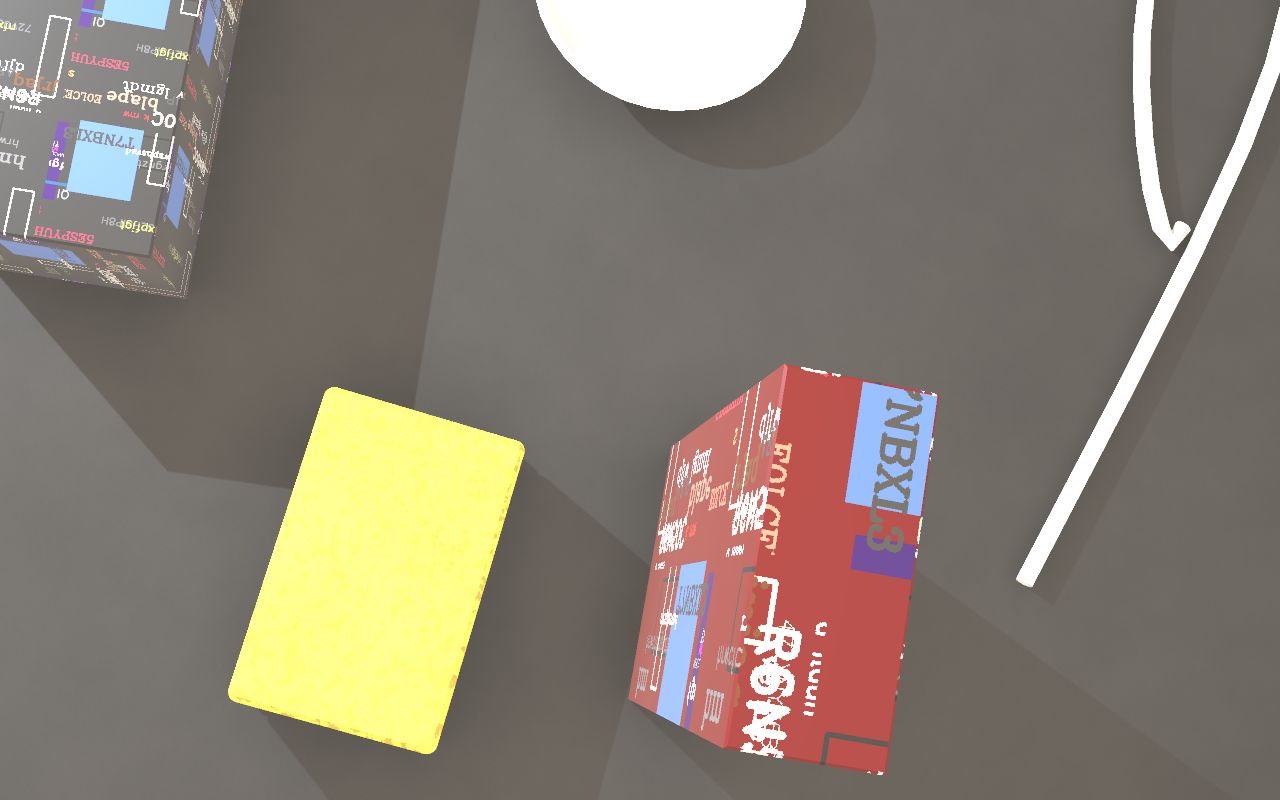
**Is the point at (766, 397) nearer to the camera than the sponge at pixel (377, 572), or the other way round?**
The point at (766, 397).

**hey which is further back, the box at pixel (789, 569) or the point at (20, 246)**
The point at (20, 246).

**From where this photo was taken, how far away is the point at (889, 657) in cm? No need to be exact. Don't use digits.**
Thirty-five centimetres.

